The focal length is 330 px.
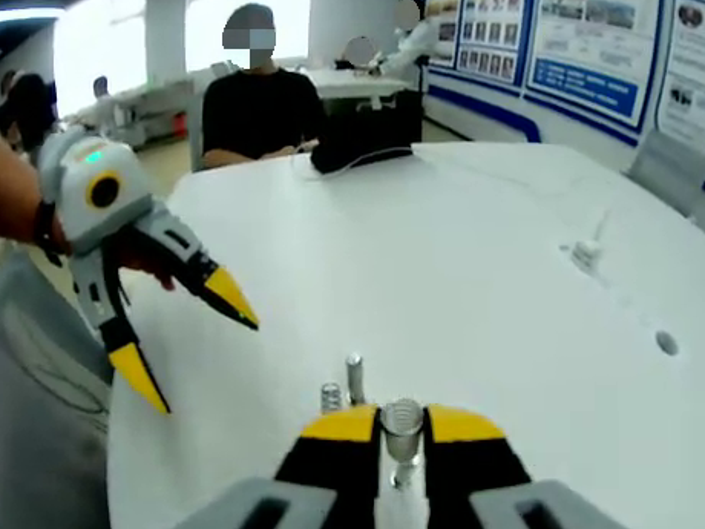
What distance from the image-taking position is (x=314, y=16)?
3429 mm

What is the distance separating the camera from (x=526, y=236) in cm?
42.5

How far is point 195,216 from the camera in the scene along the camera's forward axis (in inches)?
19.22

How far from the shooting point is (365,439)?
0.078 meters

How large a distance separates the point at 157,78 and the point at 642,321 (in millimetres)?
5069

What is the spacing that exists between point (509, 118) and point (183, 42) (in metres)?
4.206

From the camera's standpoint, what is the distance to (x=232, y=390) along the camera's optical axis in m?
0.251

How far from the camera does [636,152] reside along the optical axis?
1379mm

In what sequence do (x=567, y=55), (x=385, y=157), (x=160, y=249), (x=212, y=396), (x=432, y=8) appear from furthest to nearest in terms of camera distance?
(x=432, y=8) > (x=567, y=55) > (x=385, y=157) > (x=212, y=396) > (x=160, y=249)

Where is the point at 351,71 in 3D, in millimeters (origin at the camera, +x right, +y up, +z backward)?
(-70, 1843, -2702)

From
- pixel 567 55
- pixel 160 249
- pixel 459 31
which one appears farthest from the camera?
pixel 459 31

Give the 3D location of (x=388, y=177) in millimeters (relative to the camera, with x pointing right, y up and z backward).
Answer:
(65, 164, -588)

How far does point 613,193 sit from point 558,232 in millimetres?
353

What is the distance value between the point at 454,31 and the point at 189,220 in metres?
3.922

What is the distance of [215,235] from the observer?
1.446 ft

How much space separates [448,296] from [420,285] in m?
0.033

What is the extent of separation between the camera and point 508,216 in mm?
471

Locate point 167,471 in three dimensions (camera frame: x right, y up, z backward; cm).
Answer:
(-15.4, -16.1, -18.4)

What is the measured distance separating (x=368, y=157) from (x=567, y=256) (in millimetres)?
425

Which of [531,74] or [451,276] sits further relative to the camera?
[531,74]

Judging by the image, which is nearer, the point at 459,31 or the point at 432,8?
the point at 459,31

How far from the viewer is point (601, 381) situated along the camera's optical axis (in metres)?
0.226

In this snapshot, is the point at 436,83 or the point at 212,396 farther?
the point at 436,83
